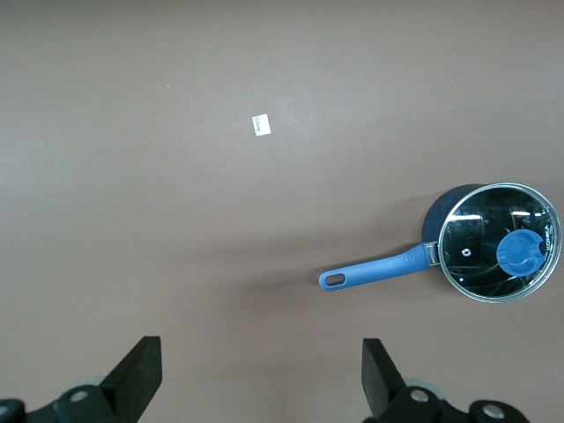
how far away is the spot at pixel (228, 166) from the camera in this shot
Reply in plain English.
Approximately 55cm.

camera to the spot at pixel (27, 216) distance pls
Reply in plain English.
57cm from the camera.

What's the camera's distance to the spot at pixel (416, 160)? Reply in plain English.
The spot at pixel (416, 160) sits about 54cm away.

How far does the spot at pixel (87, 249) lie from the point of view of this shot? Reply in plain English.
Its depth is about 58cm.

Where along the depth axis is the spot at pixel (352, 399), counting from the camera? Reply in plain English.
60cm or so.

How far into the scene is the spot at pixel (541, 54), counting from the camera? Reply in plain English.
52cm or so.

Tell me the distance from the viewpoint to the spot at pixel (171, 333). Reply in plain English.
59cm or so.

